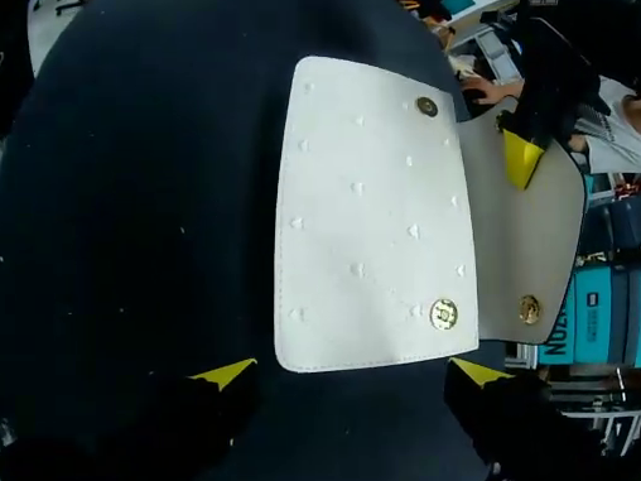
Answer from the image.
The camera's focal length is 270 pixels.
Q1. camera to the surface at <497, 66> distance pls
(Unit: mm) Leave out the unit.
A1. 2040

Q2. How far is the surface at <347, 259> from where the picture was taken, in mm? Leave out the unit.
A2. 140

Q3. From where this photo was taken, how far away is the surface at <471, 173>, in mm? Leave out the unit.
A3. 186

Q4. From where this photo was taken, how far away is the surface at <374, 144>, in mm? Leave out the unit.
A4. 157

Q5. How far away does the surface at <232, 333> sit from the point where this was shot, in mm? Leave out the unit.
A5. 156

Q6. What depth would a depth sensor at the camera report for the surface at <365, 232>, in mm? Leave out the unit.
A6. 145

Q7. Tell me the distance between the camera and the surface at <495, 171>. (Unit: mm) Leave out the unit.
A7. 164

